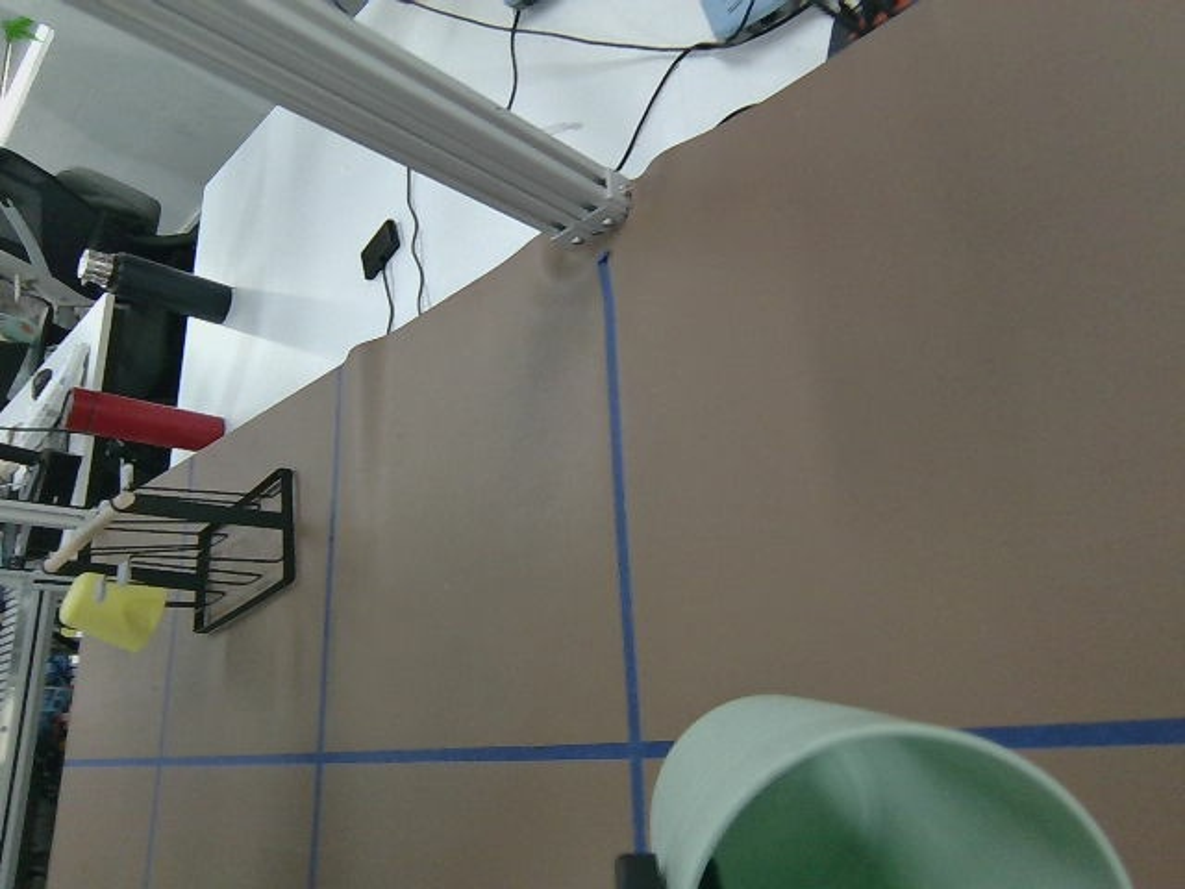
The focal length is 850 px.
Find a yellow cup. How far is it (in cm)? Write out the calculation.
Location: (113, 612)
Edges: (99, 639), (121, 584)
Size in pixels = √((121 − 99)² + (639 − 584)²) = 59 px
Actual size ≈ 6.5 cm
Depth = focal length × actual size ÷ size in pixels = 850 × 6.5 ÷ 59 = 93.6 cm
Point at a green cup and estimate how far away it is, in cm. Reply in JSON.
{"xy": [854, 813], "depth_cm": 22.5}
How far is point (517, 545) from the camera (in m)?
0.66
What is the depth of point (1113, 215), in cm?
40.1
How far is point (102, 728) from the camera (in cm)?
124.4
